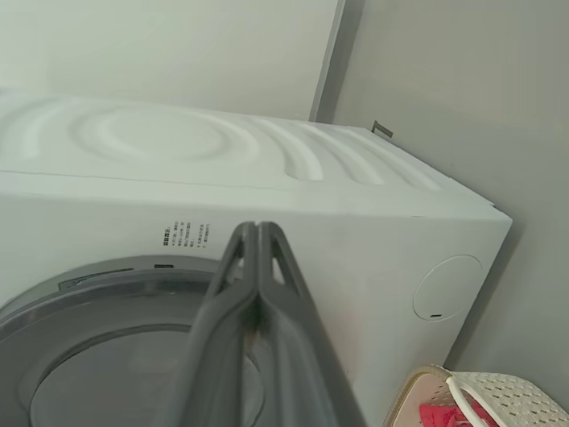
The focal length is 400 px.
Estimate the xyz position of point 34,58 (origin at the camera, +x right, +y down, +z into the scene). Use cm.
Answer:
(-44.0, -27.3, 63.9)

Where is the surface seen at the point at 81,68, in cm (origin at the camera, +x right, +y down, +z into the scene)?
(-36.9, -26.4, 67.3)

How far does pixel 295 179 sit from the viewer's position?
379 mm

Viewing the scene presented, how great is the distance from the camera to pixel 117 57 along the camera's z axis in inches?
27.04

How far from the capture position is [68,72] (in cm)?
67.0

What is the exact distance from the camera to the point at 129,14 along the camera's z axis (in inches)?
26.10

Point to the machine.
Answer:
(131, 214)

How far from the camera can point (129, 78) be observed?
0.711 m

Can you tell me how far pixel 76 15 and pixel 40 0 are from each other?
60 millimetres

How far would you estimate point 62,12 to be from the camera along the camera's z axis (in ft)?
2.047

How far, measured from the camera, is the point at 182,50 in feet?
2.349

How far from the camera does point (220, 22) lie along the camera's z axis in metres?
0.723
